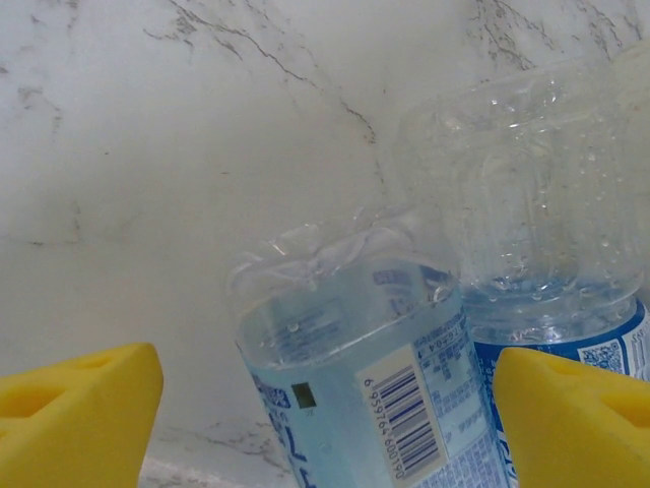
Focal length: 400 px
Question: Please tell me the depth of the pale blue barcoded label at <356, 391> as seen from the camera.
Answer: 8.5 cm.

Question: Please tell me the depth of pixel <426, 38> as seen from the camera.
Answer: 15.0 cm.

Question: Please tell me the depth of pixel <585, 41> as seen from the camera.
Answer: 18.0 cm.

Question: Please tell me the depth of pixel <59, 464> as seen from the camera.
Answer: 6.1 cm.

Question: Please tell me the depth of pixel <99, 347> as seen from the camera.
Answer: 11.7 cm.

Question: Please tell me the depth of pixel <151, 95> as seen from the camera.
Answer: 11.8 cm.

